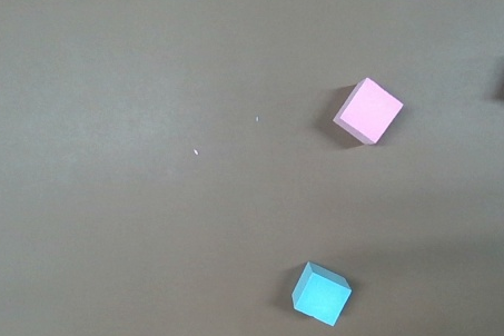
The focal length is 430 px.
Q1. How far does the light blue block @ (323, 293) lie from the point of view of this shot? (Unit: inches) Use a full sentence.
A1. Seen from the camera, the light blue block @ (323, 293) lies at a depth of 23.6 inches.

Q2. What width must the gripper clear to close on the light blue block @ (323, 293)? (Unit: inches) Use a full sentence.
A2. The light blue block @ (323, 293) measures 2.9 inches across.

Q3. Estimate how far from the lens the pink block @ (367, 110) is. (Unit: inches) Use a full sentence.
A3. The pink block @ (367, 110) appears at a camera distance of 21.8 inches.

